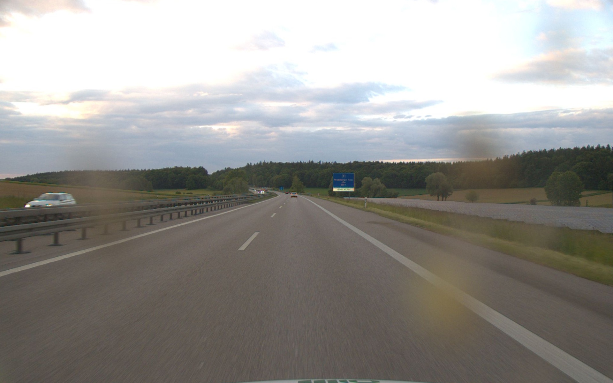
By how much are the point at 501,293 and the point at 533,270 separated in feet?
8.60

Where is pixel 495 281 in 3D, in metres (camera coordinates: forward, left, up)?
(8.93, -3.18, -1.53)

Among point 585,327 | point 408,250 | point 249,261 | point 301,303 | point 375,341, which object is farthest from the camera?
point 408,250

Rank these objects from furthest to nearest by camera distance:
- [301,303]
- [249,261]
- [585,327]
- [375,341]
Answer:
[249,261], [301,303], [585,327], [375,341]

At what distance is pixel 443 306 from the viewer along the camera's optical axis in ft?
23.0

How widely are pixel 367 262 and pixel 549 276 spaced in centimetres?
354

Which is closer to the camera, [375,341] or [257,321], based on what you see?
[375,341]

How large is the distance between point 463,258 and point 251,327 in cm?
742

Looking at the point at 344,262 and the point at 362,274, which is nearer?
the point at 362,274

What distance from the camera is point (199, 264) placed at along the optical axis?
35.3 feet

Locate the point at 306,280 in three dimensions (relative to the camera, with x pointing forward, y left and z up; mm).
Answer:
(8849, 77, -1506)

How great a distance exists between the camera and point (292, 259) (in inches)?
458

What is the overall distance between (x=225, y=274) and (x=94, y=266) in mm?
3008

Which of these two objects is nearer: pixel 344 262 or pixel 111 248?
pixel 344 262

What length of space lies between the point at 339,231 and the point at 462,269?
30.5 ft

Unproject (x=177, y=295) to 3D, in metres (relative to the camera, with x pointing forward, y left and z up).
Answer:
(7.56, 1.97, -1.49)

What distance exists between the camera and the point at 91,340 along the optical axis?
17.4ft

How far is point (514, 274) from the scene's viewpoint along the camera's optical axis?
9.64 meters

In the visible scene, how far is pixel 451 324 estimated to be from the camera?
6.03 m

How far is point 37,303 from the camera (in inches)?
278

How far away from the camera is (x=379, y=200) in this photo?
48.1m

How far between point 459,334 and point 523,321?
1.08 meters

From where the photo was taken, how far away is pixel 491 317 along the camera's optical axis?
250 inches
